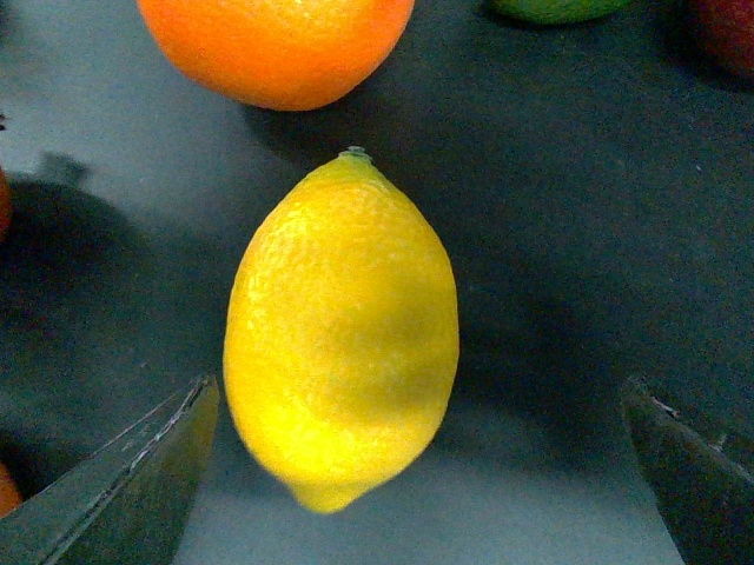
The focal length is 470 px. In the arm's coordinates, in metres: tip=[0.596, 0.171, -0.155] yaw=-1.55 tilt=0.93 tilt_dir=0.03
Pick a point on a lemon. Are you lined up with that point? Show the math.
Lemon: pixel (343, 331)
Going straight down, the gripper lands at: (412, 398)
Gap right in the image ≈ -0.016 m
Gap up in the image ≈ 0.013 m
Image right, in the arm's axes = (cos(yaw), sin(yaw)) = (cos(-1.55), sin(-1.55)) = (0.021, -1.000)
Image up, in the arm's axes = (-sin(yaw), cos(yaw)) = (1.000, 0.021)
Move = gap right × image right + gap up × image up = -0.016 × (0.021, -1.000) + 0.013 × (1.000, 0.021) = (0.013, 0.016) m
Target = tip + move = (0.596, 0.171) + (0.013, 0.016) = (0.609, 0.187) m
Length of the move = √(0.013² + 0.016²) = 0.021 m
Lined up (within 0.02 m)? 0.021 ≥ 0.02, so no
